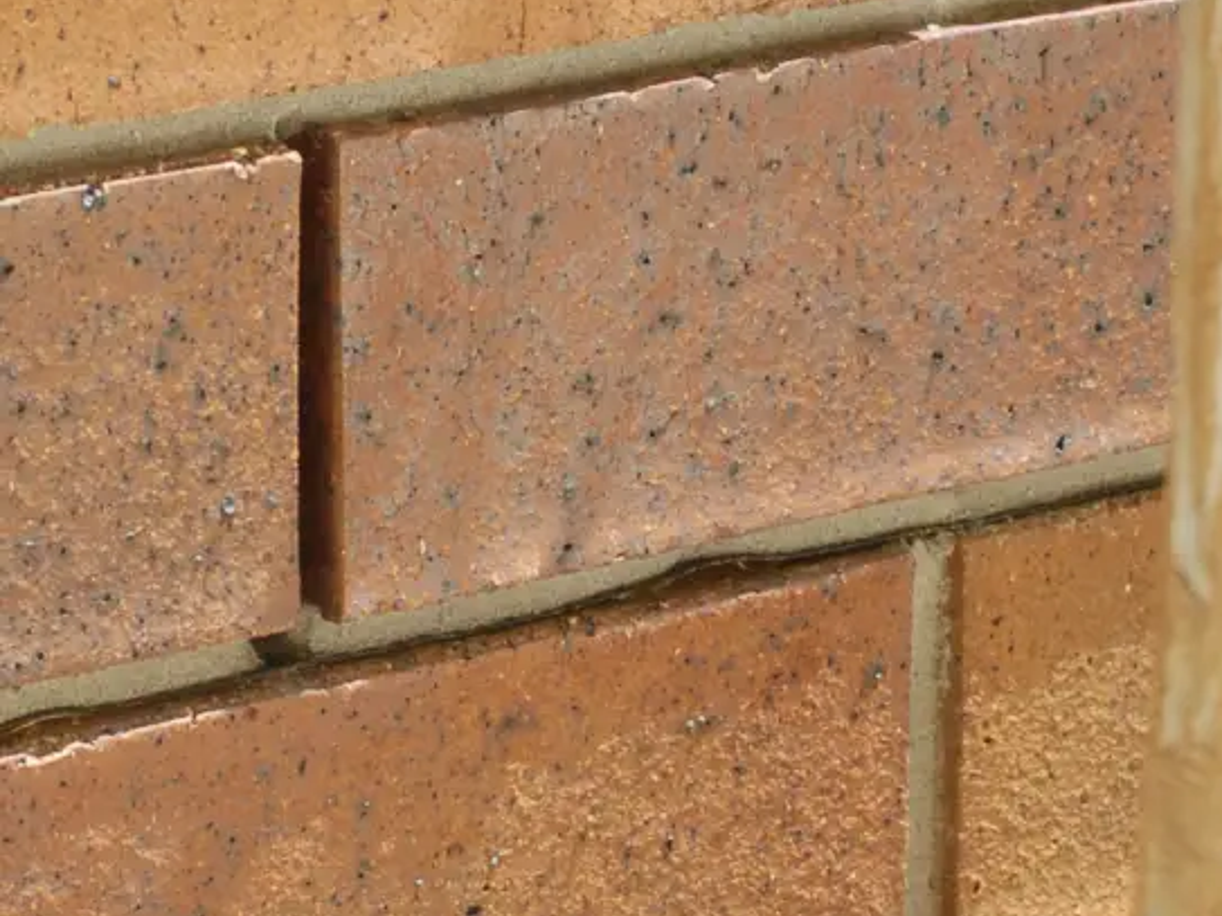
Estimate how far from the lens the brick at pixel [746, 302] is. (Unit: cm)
Approx. 80.5 cm.

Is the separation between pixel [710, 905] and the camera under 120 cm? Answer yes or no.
Yes.

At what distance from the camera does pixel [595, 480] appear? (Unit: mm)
Approx. 801 mm.

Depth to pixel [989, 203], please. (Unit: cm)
Approx. 82.0 cm.

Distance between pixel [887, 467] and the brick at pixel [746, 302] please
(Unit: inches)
Approx. 1.6 in.

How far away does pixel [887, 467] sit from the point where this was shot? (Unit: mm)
Approx. 826 mm.

